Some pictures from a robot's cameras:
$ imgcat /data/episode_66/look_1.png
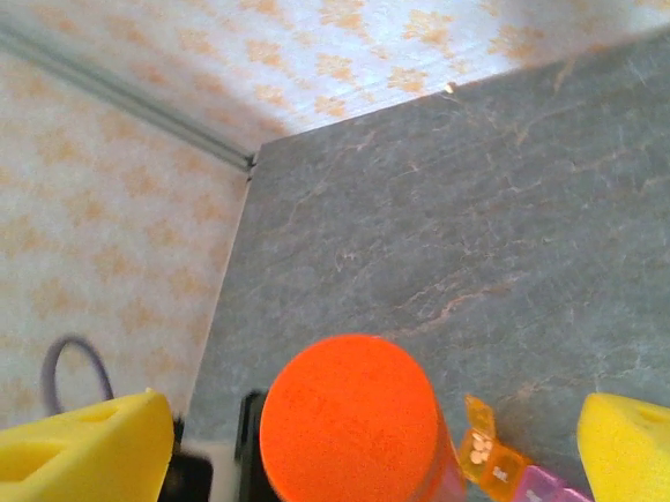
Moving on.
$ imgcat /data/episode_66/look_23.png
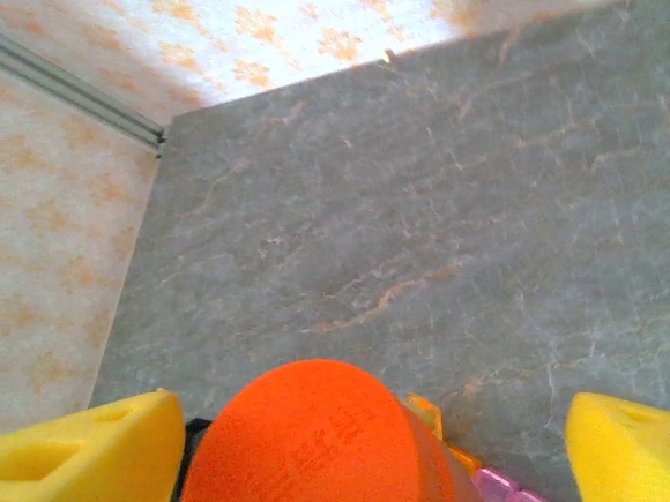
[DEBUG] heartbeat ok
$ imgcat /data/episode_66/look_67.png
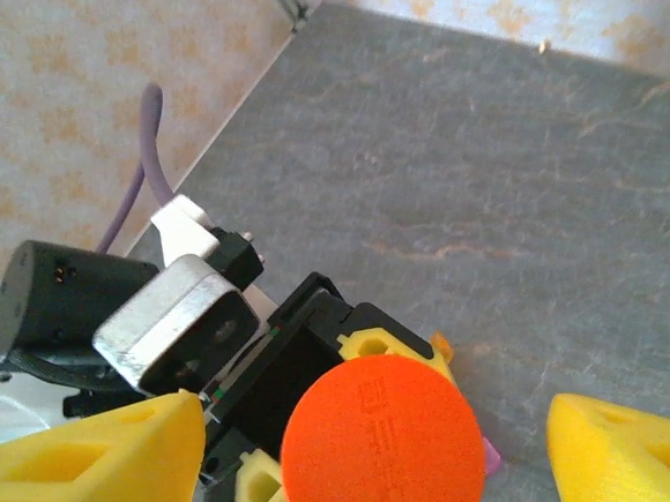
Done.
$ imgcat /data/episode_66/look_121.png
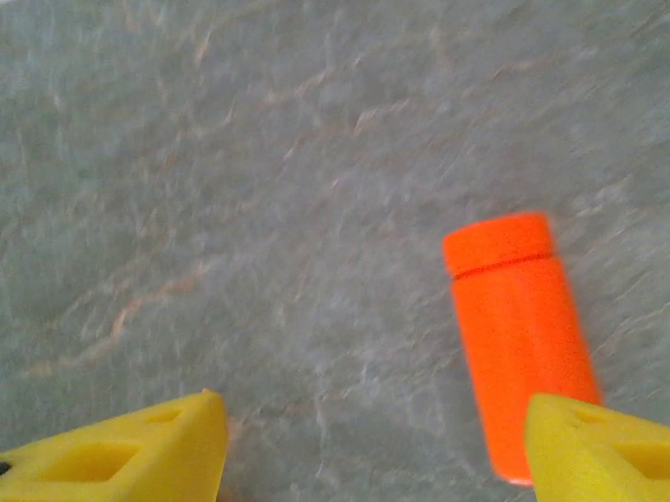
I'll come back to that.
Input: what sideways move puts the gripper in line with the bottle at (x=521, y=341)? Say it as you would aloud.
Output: sixty millimetres right
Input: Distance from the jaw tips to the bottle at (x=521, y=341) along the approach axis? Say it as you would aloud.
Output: eighty-one millimetres
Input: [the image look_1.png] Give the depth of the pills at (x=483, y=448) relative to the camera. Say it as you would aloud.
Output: three hundred eighty-four millimetres
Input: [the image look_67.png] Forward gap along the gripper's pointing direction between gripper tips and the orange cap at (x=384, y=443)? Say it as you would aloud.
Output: seven millimetres
